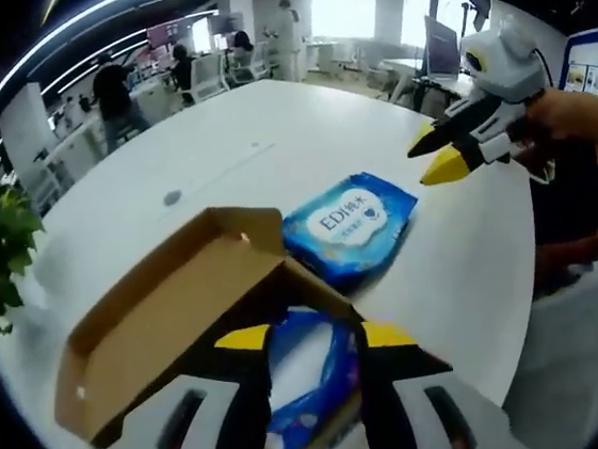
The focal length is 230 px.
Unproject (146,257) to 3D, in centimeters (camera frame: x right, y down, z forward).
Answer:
(-18.9, 4.0, 22.9)

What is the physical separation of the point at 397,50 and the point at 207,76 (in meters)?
3.386

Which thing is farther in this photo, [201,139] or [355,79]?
[355,79]

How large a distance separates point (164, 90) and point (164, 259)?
9.575 ft

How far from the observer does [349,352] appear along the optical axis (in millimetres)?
154

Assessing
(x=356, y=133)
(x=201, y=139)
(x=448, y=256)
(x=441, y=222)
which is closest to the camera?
(x=448, y=256)

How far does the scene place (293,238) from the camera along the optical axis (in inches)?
9.71

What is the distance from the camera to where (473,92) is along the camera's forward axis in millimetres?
160

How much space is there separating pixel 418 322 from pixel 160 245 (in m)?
0.314

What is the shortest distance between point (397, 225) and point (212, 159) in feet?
1.290

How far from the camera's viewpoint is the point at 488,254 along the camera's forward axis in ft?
0.803

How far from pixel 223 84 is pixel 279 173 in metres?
2.508

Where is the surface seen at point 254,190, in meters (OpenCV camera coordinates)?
(-0.075, -0.057, 0.369)

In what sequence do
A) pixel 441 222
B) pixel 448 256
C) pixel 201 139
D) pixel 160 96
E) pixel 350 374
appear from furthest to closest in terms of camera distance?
pixel 160 96 > pixel 201 139 > pixel 441 222 > pixel 448 256 > pixel 350 374

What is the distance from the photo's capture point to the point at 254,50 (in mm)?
2352

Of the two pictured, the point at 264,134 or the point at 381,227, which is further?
the point at 264,134

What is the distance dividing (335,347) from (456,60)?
110.5 cm

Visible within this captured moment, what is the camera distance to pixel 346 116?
55.2 centimetres

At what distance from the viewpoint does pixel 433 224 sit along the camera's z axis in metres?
0.292

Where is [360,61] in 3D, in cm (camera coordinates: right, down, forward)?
(112.4, -316.4, 339.8)

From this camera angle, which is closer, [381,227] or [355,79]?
[381,227]

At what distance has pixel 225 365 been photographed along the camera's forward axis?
0.069 meters

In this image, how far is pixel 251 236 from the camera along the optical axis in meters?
0.218
